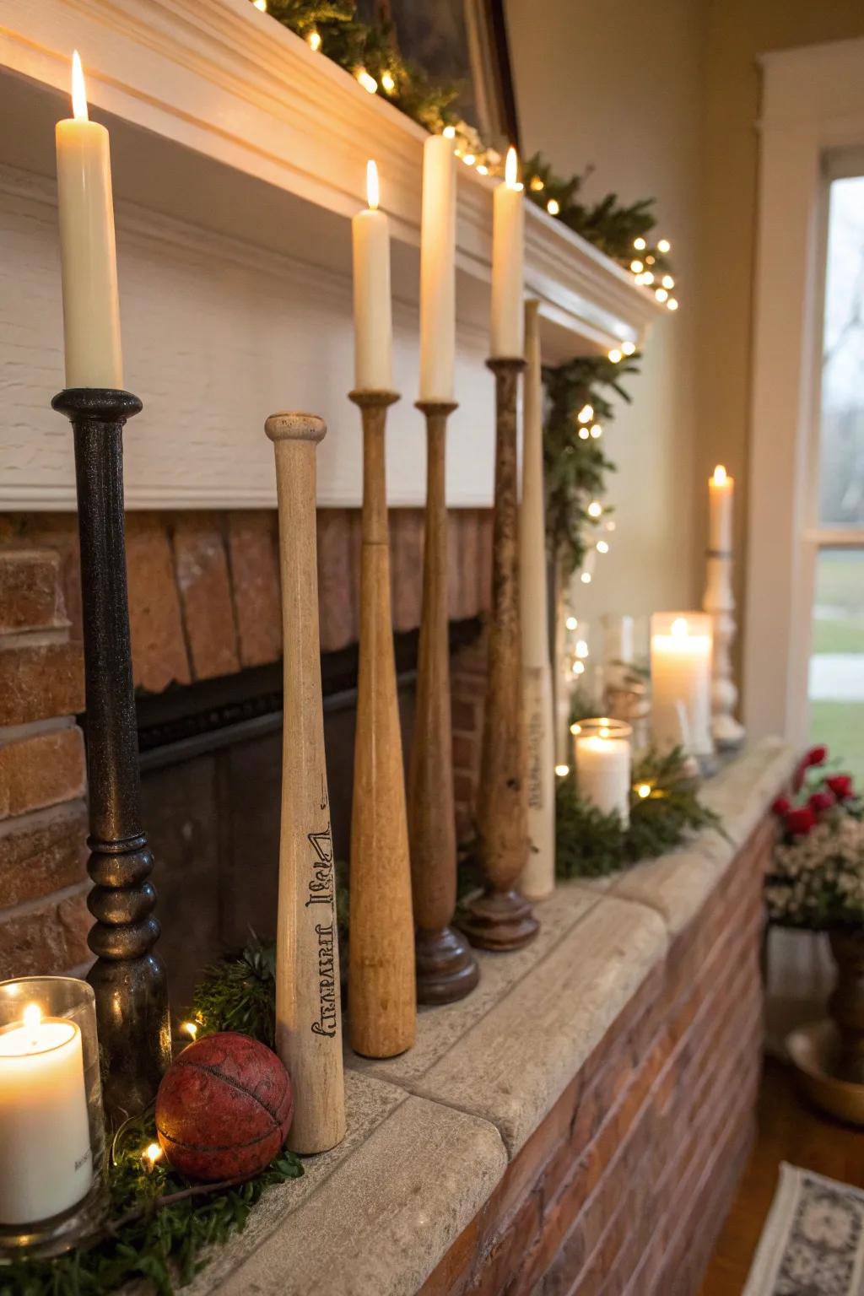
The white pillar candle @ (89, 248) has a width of 42mm.
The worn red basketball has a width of 133mm.
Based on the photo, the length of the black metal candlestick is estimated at 630mm.
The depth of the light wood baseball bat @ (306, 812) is 1204mm.
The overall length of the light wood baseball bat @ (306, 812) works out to 682mm.
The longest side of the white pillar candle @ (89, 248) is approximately 269mm.
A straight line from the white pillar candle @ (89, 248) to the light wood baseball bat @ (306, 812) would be 524mm long.
